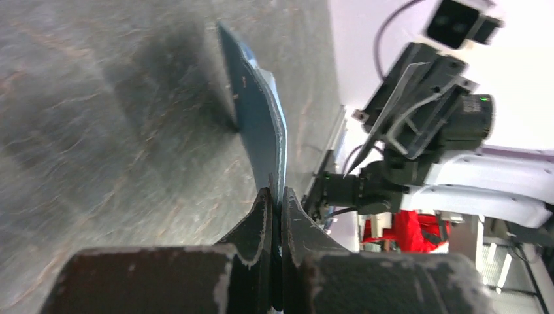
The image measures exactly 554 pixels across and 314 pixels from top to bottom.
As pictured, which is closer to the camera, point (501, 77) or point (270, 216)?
point (270, 216)

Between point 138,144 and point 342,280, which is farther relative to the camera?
point 138,144

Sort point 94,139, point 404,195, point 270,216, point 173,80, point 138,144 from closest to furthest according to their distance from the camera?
point 270,216 → point 94,139 → point 138,144 → point 173,80 → point 404,195

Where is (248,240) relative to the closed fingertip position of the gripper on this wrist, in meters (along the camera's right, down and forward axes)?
(-0.007, 0.005, -0.069)

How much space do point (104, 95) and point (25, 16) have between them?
4.3cm

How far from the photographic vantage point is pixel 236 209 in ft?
0.900

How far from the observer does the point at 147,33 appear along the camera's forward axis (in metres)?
0.176

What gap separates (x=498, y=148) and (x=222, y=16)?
39.0 cm

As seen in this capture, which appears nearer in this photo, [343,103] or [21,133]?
[21,133]

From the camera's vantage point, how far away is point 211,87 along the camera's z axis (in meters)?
0.236

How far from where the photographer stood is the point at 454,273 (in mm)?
31

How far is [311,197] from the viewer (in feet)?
1.591

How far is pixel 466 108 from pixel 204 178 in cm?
29.4

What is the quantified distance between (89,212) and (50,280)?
33 mm

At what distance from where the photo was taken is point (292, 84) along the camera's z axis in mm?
407

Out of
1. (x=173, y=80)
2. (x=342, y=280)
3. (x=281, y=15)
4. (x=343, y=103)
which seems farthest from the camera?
(x=343, y=103)

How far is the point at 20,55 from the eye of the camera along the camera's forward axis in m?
0.118

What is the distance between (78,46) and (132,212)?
0.094 m

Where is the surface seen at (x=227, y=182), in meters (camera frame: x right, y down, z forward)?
(-0.050, 0.022, 0.259)

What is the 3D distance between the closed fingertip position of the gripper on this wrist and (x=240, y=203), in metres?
0.140

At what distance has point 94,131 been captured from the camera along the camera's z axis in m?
0.146

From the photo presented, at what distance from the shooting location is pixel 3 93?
113 millimetres

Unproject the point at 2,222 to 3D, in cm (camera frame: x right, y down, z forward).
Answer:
(-11.3, 2.6, 11.3)

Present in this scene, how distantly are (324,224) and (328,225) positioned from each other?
35mm

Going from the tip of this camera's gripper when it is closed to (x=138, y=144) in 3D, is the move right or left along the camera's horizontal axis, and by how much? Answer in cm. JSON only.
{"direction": "left", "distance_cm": 8.5}

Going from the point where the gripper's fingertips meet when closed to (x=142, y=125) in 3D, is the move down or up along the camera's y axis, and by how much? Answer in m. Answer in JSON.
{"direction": "up", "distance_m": 0.039}

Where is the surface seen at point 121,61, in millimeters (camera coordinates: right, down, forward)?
(-91, -55, 160)
